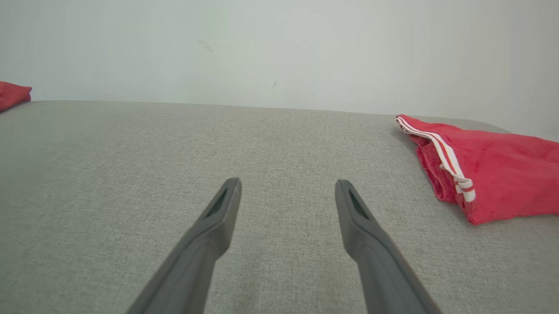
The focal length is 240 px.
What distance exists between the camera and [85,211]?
219 mm

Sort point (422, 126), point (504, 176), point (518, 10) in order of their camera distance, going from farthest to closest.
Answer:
point (518, 10)
point (422, 126)
point (504, 176)

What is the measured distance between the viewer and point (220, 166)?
0.261 m

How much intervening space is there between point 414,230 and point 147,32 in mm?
666

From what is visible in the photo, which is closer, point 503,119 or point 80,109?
point 80,109

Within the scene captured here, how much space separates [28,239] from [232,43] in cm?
49.3

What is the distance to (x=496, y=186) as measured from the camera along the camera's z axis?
0.207 metres

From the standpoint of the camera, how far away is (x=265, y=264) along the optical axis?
0.567 feet

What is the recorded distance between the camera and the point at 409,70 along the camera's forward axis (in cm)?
53.1

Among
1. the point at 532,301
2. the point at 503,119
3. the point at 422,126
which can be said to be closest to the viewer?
the point at 532,301

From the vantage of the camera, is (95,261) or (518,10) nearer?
(95,261)

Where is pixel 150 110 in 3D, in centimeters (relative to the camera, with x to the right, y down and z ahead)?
(-22.6, -8.3, 43.1)

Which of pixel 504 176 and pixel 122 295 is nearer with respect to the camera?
pixel 122 295

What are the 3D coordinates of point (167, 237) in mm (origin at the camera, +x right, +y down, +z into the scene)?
(-87, 63, 194)

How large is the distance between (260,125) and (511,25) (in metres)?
0.573

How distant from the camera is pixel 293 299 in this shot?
156 mm

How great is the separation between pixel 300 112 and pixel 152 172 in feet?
0.781

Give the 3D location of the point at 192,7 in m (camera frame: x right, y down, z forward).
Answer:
(-0.190, -0.329, 0.524)

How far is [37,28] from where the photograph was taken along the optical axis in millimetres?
603

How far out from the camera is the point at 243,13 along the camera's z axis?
1.695 ft

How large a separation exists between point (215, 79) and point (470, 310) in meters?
0.615

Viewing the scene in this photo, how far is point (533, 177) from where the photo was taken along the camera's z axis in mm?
209

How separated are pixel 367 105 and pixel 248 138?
393mm
